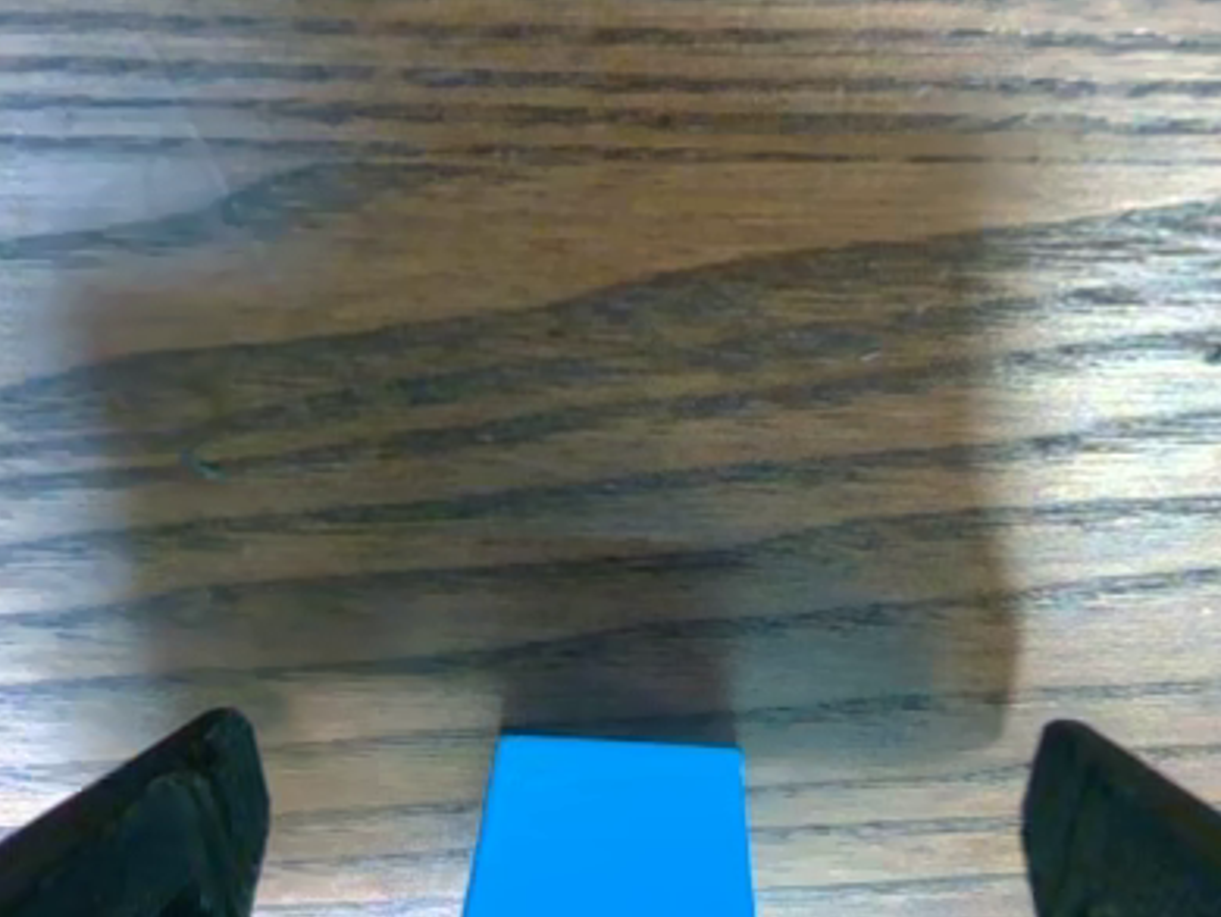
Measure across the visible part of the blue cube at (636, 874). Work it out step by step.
Physical size ≈ 2.6 cm
Opposite edges: (471, 874), (752, 874)
Size in the image = 752 - 471 = 281 px
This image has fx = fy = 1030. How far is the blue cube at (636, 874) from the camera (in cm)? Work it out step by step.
Distance = focal length × physical size / size in the image = 1030 × 2.6 / 281 = 9.5 cm
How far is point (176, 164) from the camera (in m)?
0.082
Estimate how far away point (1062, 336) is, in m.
0.087
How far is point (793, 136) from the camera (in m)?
0.081
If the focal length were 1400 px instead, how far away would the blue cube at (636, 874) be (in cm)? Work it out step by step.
Distance = focal length × physical size / size in the image = 1400 × 2.6 / 281 = 13.0 cm
